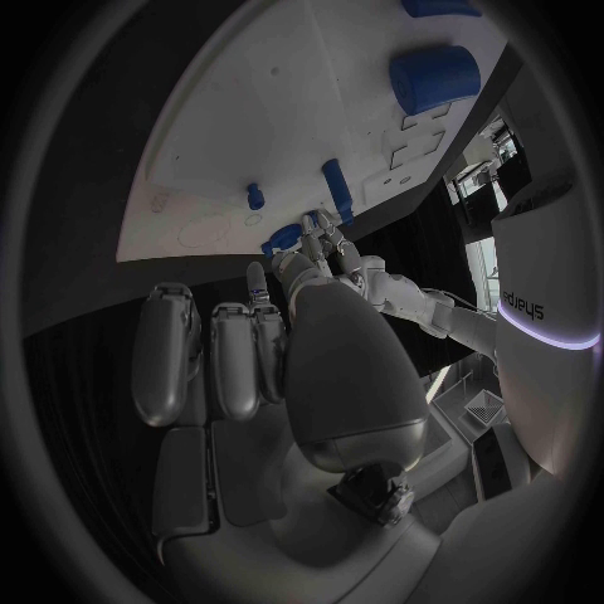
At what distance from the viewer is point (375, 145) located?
0.144m

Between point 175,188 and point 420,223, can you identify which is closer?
point 175,188

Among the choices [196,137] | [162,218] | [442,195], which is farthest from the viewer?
[442,195]

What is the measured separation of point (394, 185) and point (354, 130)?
7.47 inches

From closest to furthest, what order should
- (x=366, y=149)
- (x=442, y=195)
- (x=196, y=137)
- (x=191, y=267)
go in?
(x=196, y=137)
(x=366, y=149)
(x=191, y=267)
(x=442, y=195)

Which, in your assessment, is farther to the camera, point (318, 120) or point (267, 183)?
point (267, 183)

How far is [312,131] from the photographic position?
92 millimetres

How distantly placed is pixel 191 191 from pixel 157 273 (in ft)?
0.521

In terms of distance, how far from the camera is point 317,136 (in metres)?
0.098

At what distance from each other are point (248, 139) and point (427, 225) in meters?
1.665

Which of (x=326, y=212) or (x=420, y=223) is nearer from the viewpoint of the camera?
(x=326, y=212)

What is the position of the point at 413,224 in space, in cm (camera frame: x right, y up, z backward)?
(99.7, 52.4, -122.8)

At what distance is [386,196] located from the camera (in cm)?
30.8

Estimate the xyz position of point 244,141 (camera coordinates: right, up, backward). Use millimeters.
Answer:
(-32, 74, -79)

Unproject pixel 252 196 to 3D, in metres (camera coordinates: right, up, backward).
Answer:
(-0.036, 0.064, -0.119)

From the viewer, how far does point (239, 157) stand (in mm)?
89

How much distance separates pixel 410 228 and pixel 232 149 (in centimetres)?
159.5

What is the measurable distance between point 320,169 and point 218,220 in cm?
11.4

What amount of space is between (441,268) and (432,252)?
0.143 m

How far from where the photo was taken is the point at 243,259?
1.089ft

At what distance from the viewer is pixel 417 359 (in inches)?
53.05

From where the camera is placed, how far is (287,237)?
27.8 centimetres

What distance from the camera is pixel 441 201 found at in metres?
1.106
